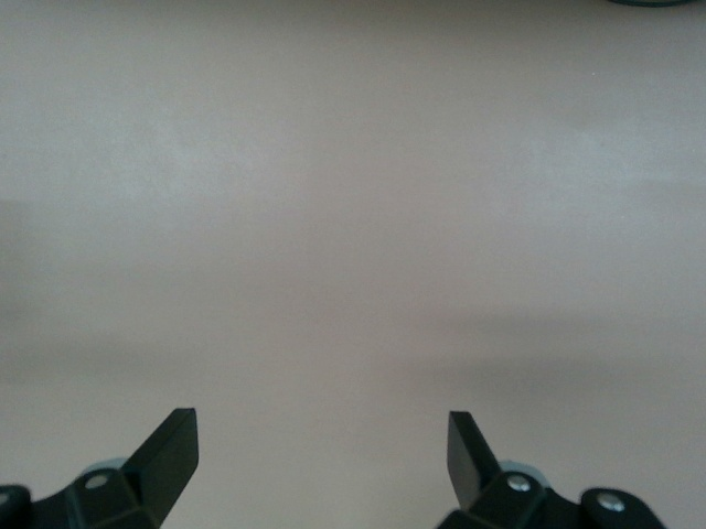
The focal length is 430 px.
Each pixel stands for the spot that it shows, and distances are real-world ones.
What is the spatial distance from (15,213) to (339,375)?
48.4cm

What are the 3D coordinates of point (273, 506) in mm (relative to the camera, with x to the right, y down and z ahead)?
(-118, 344, 606)

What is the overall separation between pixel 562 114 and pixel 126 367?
0.679 m

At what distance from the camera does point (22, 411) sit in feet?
1.932

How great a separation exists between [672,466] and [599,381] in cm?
16.7

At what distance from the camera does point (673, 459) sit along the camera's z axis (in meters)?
0.602

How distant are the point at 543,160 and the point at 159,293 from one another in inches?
21.39

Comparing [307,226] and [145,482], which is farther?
[307,226]

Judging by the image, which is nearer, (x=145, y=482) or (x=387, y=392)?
(x=145, y=482)

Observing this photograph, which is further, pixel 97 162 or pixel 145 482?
pixel 97 162

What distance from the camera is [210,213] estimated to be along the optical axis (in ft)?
1.854

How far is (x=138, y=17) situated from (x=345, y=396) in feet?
1.860

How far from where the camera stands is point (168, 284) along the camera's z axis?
57.4 centimetres

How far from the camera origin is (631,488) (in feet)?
1.987

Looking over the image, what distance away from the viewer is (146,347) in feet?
1.910

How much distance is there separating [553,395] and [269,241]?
445mm

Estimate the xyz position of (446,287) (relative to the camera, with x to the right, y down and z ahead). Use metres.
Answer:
(0.122, 0.028, 0.577)

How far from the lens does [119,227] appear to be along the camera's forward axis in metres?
0.566

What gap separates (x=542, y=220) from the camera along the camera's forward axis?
569mm

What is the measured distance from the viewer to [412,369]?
1.927ft

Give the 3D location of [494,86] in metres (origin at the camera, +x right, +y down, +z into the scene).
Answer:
(0.181, -0.234, 0.552)
